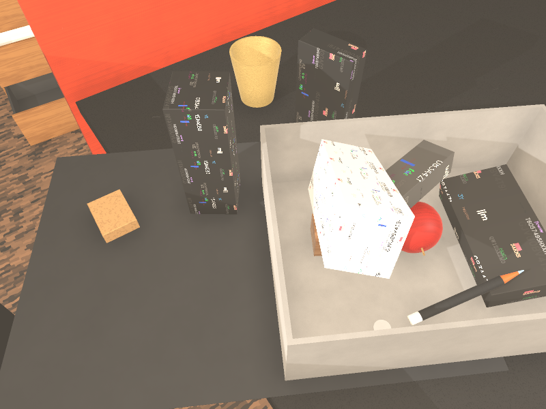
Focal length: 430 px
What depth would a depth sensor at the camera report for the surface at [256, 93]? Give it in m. Estimated at 0.75 m.
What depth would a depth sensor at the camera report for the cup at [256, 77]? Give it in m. Estimated at 0.72 m.
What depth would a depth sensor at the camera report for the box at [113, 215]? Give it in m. Estimated at 0.62 m.
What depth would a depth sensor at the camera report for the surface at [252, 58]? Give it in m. Estimated at 0.78 m.
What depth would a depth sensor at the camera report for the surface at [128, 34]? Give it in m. Estimated at 0.80 m.
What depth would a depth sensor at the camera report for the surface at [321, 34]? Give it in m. Estimated at 0.61 m.
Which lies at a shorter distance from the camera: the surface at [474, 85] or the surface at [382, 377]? Pretty sure it's the surface at [382, 377].
